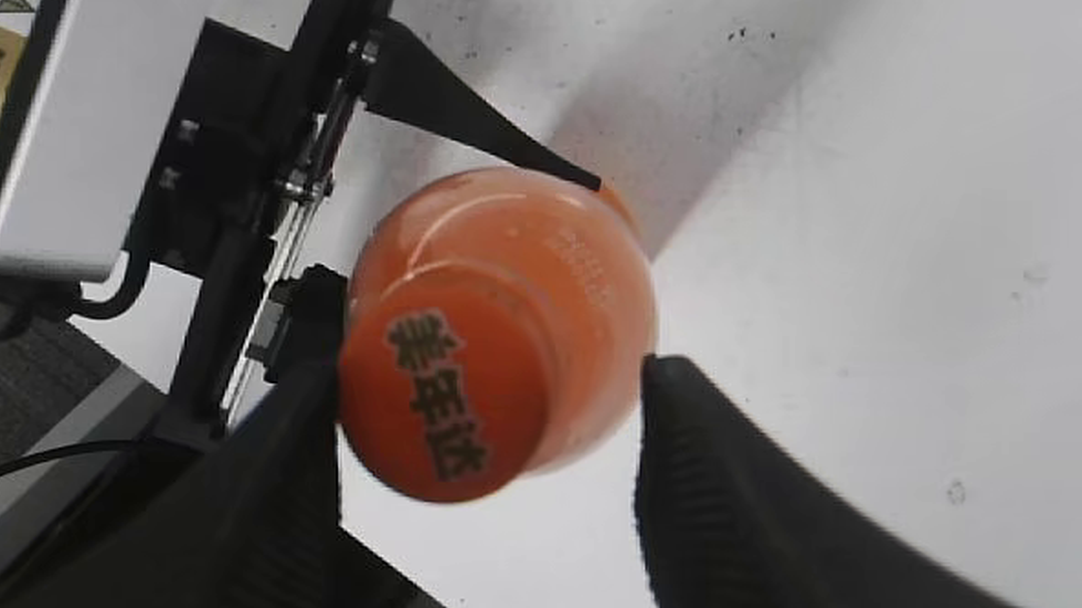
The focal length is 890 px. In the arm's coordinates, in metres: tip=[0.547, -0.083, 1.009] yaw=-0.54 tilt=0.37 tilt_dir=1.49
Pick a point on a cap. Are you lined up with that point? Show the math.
Cap: pixel (443, 395)
Spot straight below the gripper: (492, 431)
Offset right in the image ≈ -0.007 m
Offset up in the image ≈ 0.005 m
Image right, in the arm's axes = (cos(yaw), sin(yaw)) = (cos(-0.54), sin(-0.54)) = (0.858, -0.514)
Image up, in the arm's axes = (-sin(yaw), cos(yaw)) = (0.514, 0.858)
Move = offset right · image right + offset up · image up = -0.007 · (0.858, -0.514) + 0.005 · (0.514, 0.858) = (-0.003, 0.008) m
Goal = tip + move = (0.547, -0.083) + (-0.003, 0.008) = (0.544, -0.075) m
Distance to move = √((-0.003)² + 0.008²) = 0.009 m
Lined up (within 0.02 m)? 0.009 < 0.02, so yes
